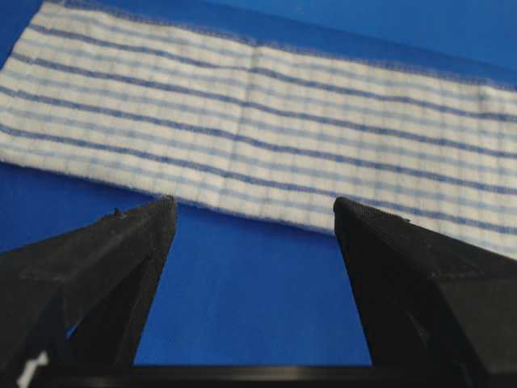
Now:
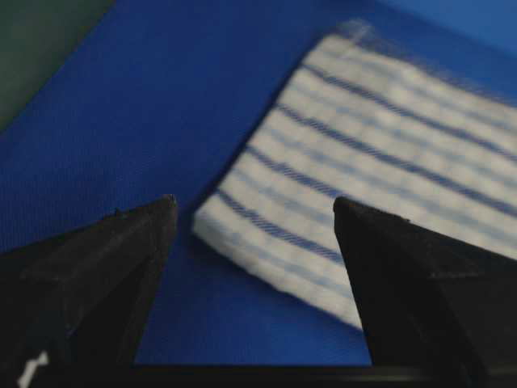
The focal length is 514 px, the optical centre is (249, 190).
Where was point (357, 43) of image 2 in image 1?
[64, 5]
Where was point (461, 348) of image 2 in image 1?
on the gripper
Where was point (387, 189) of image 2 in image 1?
[93, 92]
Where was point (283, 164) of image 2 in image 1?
[20, 91]
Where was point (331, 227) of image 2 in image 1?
[57, 122]
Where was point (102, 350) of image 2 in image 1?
on the gripper
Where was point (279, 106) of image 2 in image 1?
[13, 55]
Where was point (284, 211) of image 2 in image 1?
[23, 119]
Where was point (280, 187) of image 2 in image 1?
[19, 105]
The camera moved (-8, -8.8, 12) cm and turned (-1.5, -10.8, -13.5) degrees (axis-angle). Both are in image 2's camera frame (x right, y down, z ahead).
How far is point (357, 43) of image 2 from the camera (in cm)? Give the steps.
In image 1: (64, 5)
Lens distortion: small
Without the rotation = (64, 5) rotated by (1.5, 10.8, 13.5) degrees = (213, -28)
Disparity in x = 213 − 357 = -144 px
Pixels from centre = 213 − 249 = -36 px
Depth = (focal length × move right − pixels from centre × move ahead) / disparity = (514 × (-8) − (-36) × 12) / (-144) = (-4112 − (-432)) / (-144) = -3680 / (-144) = 25.6 cm
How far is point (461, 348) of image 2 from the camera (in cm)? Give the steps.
In image 1: it moves with the camera, so can't triangulate
Estimated depth ≈ 8.8 cm
